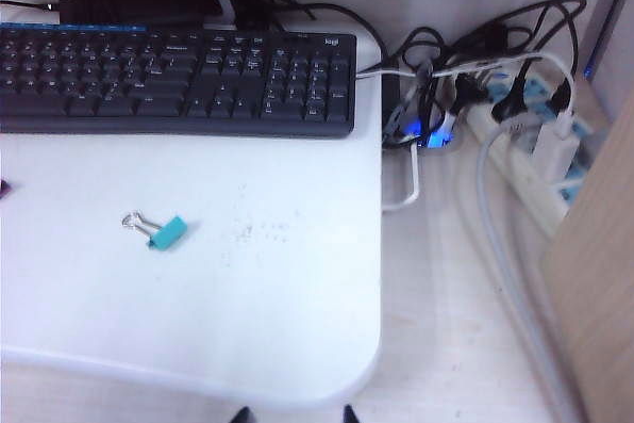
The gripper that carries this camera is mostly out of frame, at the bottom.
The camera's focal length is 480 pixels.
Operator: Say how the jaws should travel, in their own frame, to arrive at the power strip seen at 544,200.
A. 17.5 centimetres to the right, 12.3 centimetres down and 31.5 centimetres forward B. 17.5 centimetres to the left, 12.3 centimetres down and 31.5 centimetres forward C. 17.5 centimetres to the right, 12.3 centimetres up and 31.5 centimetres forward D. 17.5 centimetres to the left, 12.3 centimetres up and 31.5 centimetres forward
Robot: A.
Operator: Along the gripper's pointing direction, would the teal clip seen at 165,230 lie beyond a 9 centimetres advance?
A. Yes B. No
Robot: A.
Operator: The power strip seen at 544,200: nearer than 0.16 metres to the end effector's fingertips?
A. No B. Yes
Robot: A.
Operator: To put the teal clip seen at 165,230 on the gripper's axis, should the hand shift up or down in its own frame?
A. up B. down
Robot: B.
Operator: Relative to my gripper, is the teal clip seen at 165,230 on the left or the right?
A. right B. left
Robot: B.
